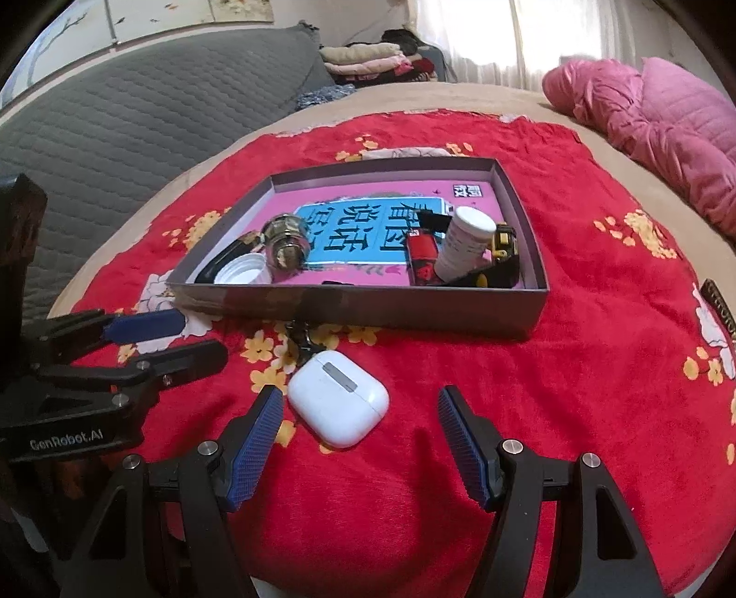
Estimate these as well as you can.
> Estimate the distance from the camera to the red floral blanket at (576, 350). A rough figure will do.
14 cm.
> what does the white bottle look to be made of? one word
Plastic
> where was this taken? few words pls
On a bed in a bedroom
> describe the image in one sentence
Black gripper jaws are on either side of a white earbud-style case on a red floral cover, with a shallow box of small items including a white bottle behind it.
